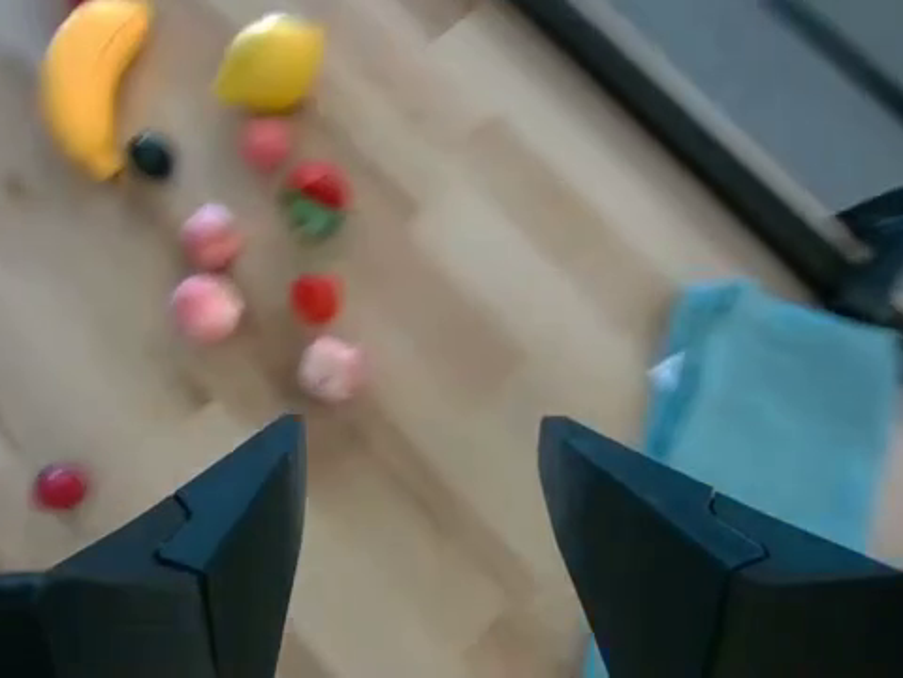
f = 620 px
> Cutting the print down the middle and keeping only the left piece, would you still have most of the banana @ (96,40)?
Yes
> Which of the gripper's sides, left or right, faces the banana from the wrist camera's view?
Left
